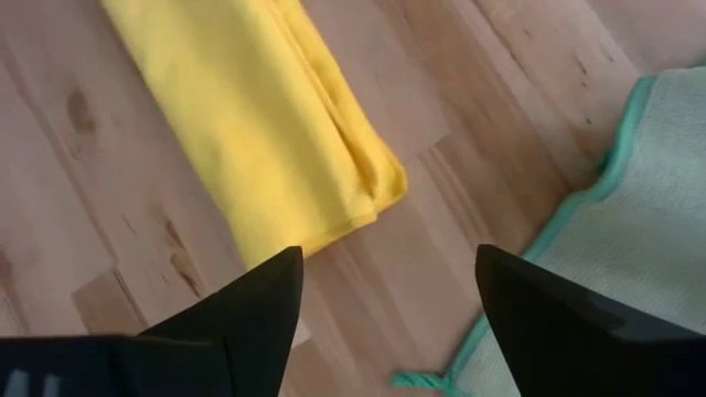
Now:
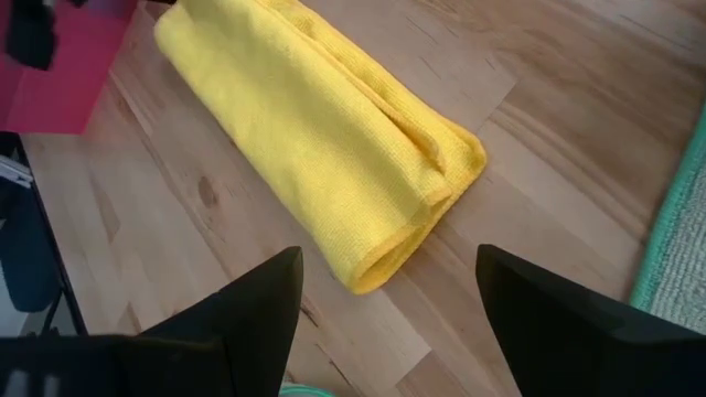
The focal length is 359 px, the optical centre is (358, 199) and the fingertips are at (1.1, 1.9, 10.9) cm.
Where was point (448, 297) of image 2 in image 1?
[339, 296]
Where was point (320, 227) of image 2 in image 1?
[237, 210]
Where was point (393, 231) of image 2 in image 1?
[311, 235]
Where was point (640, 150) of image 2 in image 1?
[514, 222]
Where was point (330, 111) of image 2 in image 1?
[278, 97]
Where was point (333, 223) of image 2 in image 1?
[253, 210]
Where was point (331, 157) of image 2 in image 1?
[265, 141]
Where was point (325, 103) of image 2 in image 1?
[277, 87]
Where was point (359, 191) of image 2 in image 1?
[287, 188]
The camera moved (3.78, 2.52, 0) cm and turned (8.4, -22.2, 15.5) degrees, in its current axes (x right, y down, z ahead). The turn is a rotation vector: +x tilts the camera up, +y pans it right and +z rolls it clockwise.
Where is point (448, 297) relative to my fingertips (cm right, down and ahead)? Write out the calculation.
Match in image 1: (339, 296)
Lens distortion: small
Corrected for the turn = (339, 296) rotated by (-8.4, 22.2, -15.5) degrees = (523, 346)
Disparity in x = 523 − 448 = 75 px
Pixels from centre = 523 − 358 = 165 px
Depth = (focal length × move right − pixels from centre × move ahead) ÷ disparity = (359 × 3.78 − 165 × 0) ÷ 75 = (1357.02 − 0) ÷ 75 = 1357.02 ÷ 75 = 18.1 cm
Right of the camera = (x − centre x) × depth ÷ focal length = (448 − 358) × 18.1 ÷ 359 = 4.5 cm
Down from the camera = (y − centre y) × depth ÷ focal length = (297 − 199) × 18.1 ÷ 359 = 4.9 cm
From the fingertips = (right, down, depth) − fingertips = (4.5, 4.9, 18.1) − (1.1, 1.9, 10.9) = (3.4, 3.0, 7.2) cm
Between the fingers? no
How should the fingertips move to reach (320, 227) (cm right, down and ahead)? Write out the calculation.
Match in image 1: (237, 210)
Lens distortion: small
Corrected for the turn = (237, 210) rotated by (-8.4, 22.2, -15.5) degrees = (392, 274)
Disparity in x = 392 − 320 = 72 px
Pixels from centre = 392 − 358 = 34 px
Depth = (focal length × move right − pixels from centre × move ahead) ÷ disparity = (359 × 3.78 − 34 × 0) ÷ 72 = (1357.02 − 0) ÷ 72 = 1357.02 ÷ 72 = 18.8 cm
Right of the camera = (x − centre x) × depth ÷ focal length = (320 − 358) × 18.8 ÷ 359 = -2.0 cm
Down from the camera = (y − centre y) × depth ÷ focal length = (227 − 199) × 18.8 ÷ 359 = 1.5 cm
From the fingertips = (right, down, depth) − fingertips = (-2.0, 1.5, 18.8) − (1.1, 1.9, 10.9) = (-3.1, -0.4, 7.9) cm
Between the fingers? no
